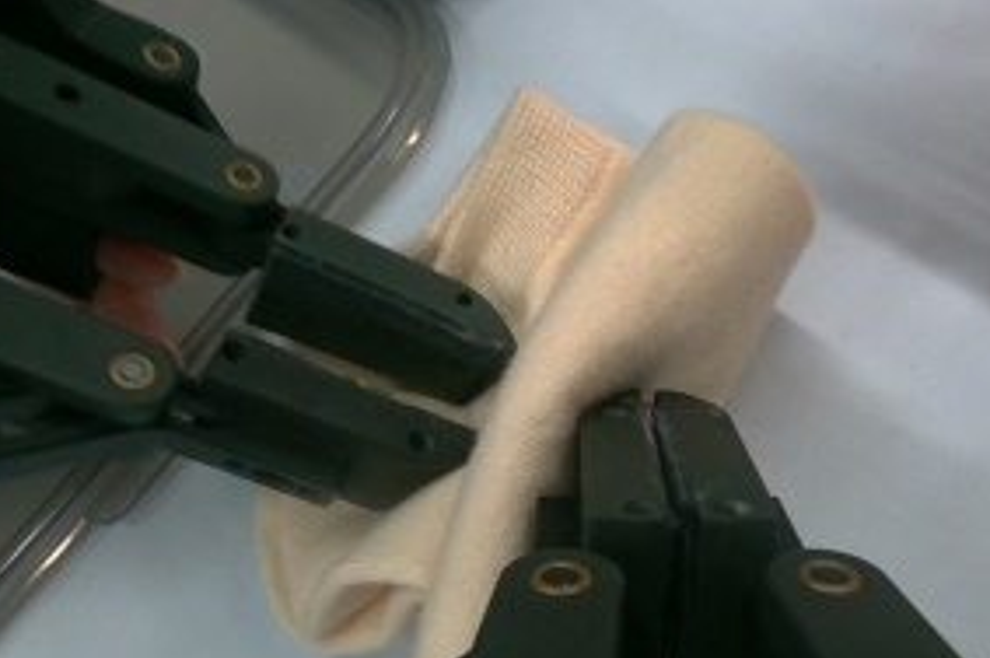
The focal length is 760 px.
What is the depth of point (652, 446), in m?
0.082
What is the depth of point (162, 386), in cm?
9.3
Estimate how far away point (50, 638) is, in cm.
16.3
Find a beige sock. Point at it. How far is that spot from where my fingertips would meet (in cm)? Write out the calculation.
Where the fingertips would meet: pixel (645, 460), depth ~ 11.2 cm
Beige sock: pixel (627, 253), depth ~ 8.5 cm
Forward = object depth - fingertip depth = 8.5 - 11.2 = -2.7 cm
Right of the fingertips ~ -0.4 cm
Down from the fingertips ~ -2.5 cm
Total distance = sqrt(forward**2 + right**2 + down**2) = sqrt((-2.7)**2 + (-0.4)**2 + (-2.5)**2) = 3.7 cm
